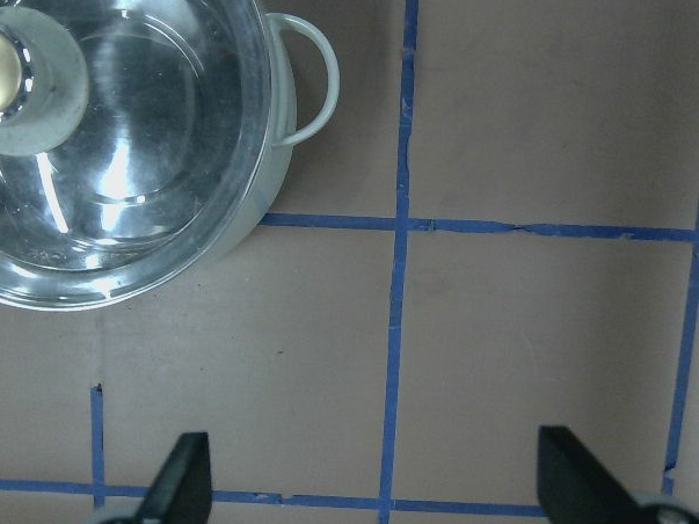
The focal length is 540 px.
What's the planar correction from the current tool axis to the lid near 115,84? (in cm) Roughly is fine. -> Left by 16cm; up by 15cm.
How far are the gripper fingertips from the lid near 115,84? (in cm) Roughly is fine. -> 32cm.
